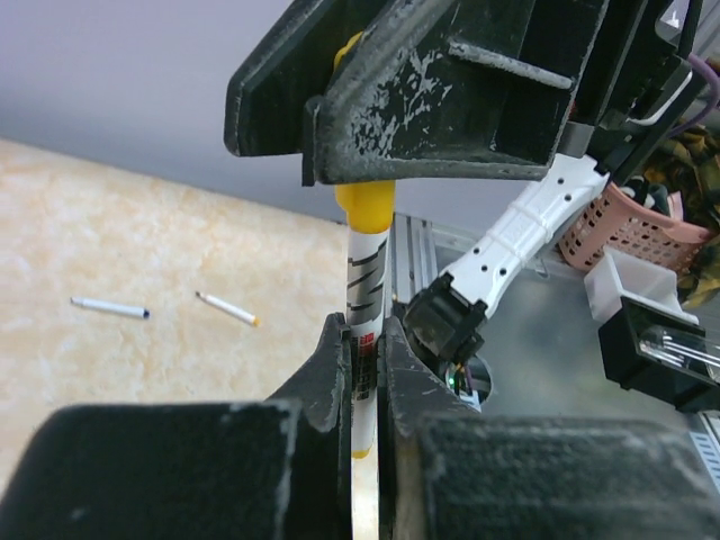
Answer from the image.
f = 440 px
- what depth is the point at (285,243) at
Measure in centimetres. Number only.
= 66
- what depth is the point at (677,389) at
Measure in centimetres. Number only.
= 64
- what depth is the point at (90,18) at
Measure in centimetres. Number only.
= 57
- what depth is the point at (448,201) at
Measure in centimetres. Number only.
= 78
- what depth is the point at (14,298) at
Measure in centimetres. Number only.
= 48
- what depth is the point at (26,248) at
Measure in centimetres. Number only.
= 53
